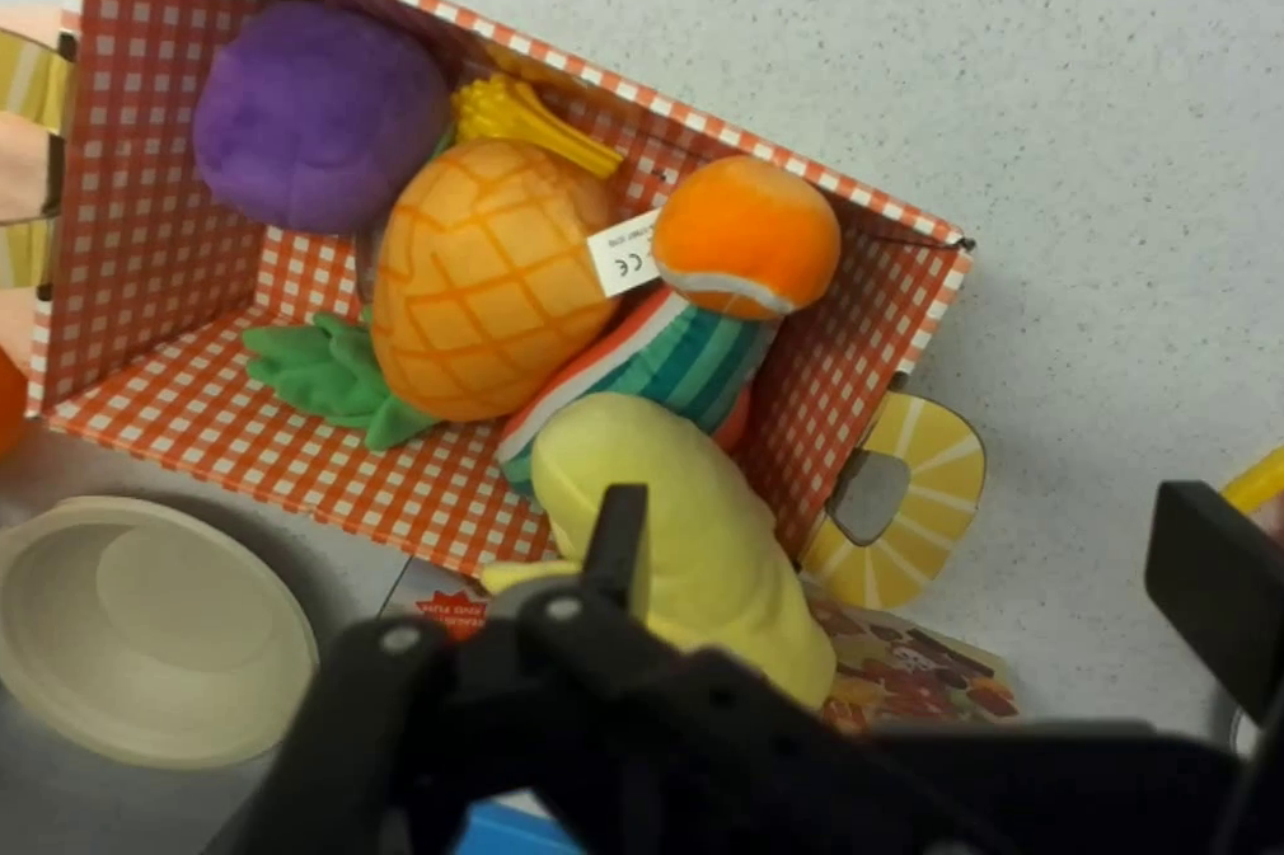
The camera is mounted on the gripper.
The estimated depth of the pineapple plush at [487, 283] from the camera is 28.3 cm.
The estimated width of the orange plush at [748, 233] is 5.0 cm.
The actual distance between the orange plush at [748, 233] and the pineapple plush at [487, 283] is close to 8.7 cm.
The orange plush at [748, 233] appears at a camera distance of 24.4 cm.
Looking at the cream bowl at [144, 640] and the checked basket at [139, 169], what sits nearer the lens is the checked basket.
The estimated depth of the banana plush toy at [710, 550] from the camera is 26.8 cm.
